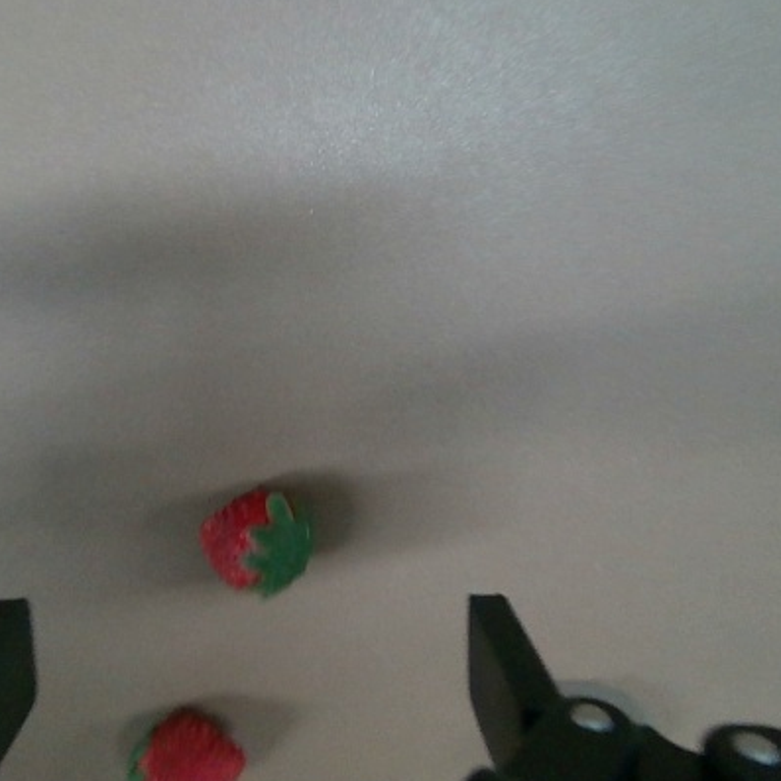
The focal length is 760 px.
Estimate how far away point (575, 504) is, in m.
0.249
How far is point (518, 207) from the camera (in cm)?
22.9
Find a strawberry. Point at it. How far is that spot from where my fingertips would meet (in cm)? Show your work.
Where the fingertips would meet: pixel (251, 614), depth ≈ 16.4 cm
Strawberry: pixel (254, 541), depth ≈ 23.3 cm
Ahead = object depth - fingertip depth = 23.3 - 16.4 = 6.9 cm
Right of the fingertips ≈ -0.4 cm
Down from the fingertips ≈ 0.3 cm
Distance = sqrt(ahead^2 + right^2 + down^2) = sqrt(6.9^2 + (-0.4)^2 + 0.3^2) = 6.9 cm
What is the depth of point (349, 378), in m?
0.240
